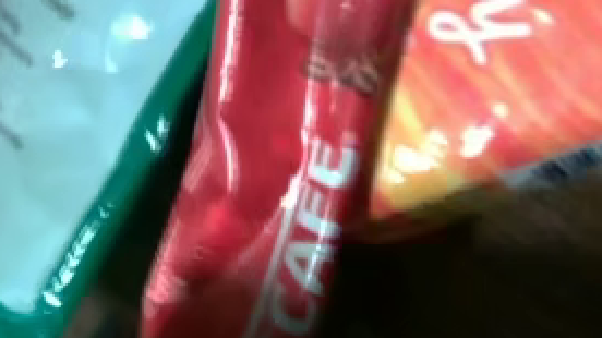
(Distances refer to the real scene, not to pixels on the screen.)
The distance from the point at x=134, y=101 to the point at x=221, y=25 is 1.1 inches.
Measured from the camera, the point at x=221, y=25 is 3.5 inches away.
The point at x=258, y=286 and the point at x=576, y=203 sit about 2.1 inches from each other.
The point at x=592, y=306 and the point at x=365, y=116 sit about 1.8 inches from each other.
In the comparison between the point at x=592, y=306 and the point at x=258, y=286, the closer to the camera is the point at x=258, y=286.
